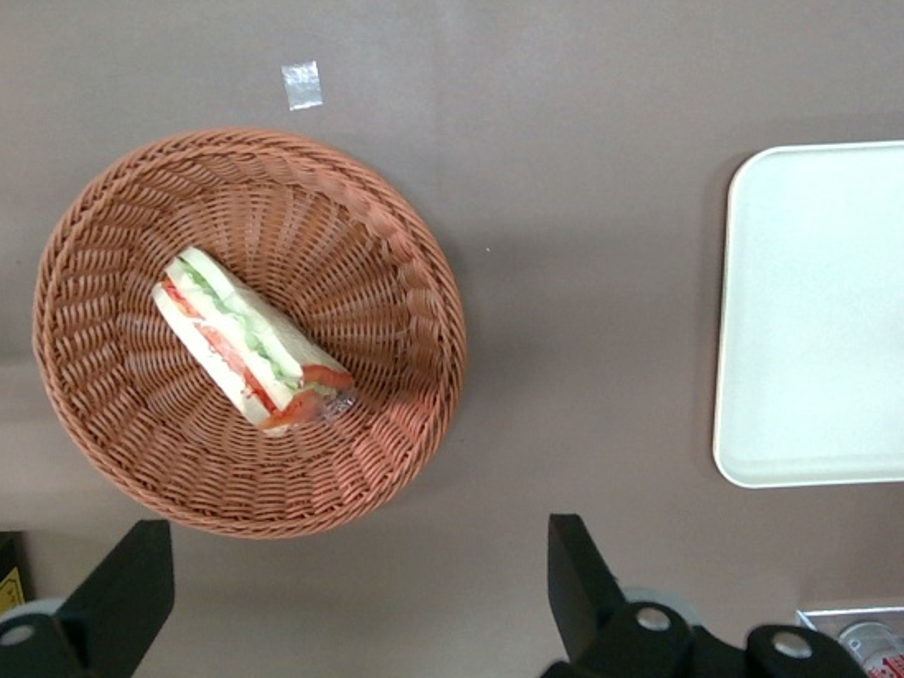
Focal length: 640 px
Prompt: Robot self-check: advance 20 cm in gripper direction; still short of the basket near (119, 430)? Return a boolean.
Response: True

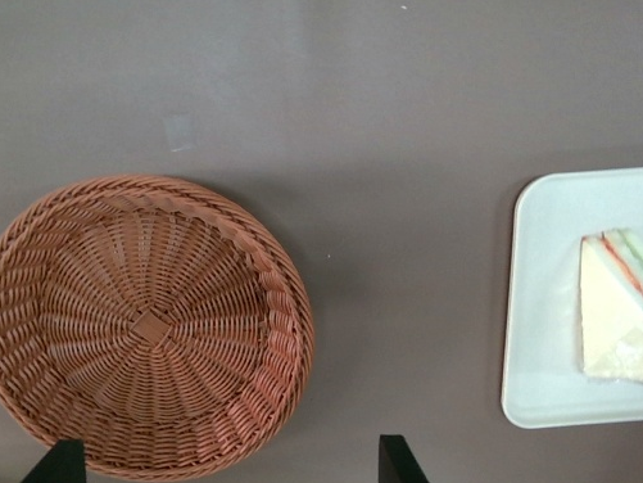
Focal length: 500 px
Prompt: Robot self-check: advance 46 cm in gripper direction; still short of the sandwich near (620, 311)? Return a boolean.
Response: False

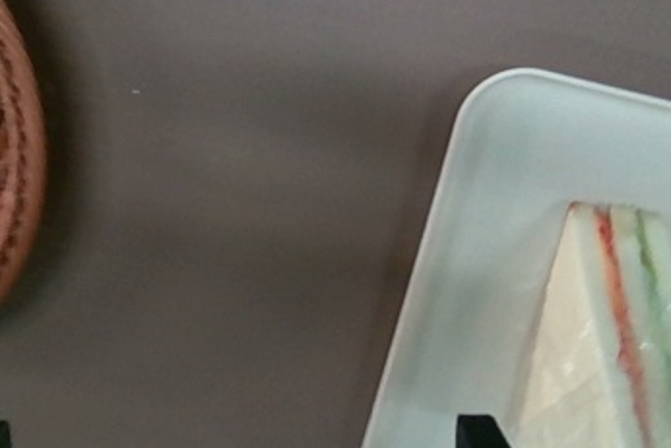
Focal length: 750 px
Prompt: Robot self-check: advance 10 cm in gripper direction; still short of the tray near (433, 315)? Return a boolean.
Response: True

